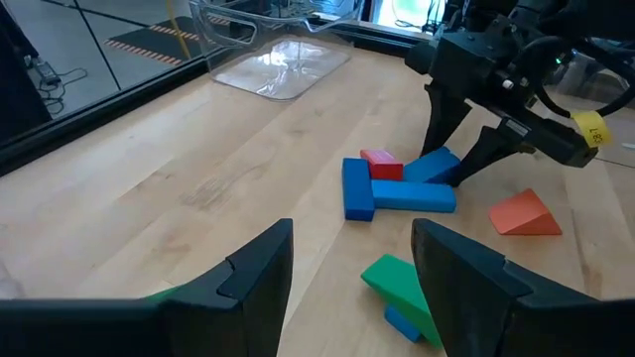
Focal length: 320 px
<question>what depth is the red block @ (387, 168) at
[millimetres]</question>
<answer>305</answer>
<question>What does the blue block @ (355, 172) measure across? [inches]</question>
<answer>1.0</answer>
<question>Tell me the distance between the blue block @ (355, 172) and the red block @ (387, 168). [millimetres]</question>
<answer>30</answer>
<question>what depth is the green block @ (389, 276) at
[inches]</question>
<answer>8.5</answer>
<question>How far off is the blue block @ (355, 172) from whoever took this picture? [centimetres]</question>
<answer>30.9</answer>
